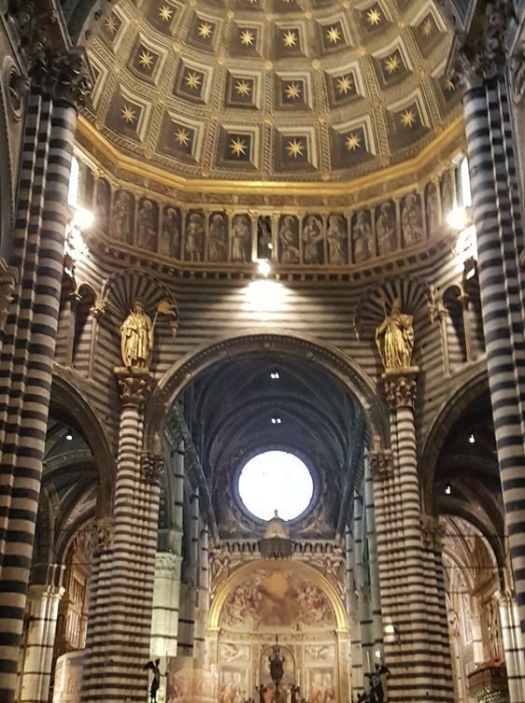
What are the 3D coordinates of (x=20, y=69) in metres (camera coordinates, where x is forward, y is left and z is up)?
(15.15, 4.37, 5.06)

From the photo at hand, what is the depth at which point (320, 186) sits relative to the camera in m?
29.5

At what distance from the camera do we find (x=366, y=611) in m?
31.4

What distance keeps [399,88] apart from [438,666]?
61.7 ft

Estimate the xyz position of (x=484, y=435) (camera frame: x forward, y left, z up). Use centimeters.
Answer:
(2777, -762, -290)

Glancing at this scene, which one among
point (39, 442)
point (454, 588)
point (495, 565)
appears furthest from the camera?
point (454, 588)

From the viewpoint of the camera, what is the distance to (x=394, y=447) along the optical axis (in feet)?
83.4

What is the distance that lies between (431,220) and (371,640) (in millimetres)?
15628

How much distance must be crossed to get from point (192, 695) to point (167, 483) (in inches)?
378

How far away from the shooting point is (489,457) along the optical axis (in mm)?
28716

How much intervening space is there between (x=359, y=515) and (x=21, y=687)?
51.8 ft

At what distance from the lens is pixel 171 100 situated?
29.1m

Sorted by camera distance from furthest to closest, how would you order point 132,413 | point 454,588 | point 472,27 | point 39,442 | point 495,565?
1. point 454,588
2. point 495,565
3. point 132,413
4. point 472,27
5. point 39,442

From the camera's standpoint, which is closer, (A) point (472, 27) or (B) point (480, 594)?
(A) point (472, 27)

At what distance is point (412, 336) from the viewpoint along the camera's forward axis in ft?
87.5

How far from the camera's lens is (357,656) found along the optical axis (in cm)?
3442

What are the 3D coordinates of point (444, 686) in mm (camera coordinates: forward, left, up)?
(22149, -5093, -9392)

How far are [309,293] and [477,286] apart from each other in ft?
19.7

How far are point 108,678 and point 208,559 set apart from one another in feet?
58.3

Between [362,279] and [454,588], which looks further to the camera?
[454,588]

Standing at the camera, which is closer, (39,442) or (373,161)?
(39,442)

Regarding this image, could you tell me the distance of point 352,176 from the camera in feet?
96.9

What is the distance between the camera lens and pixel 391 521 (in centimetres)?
2465
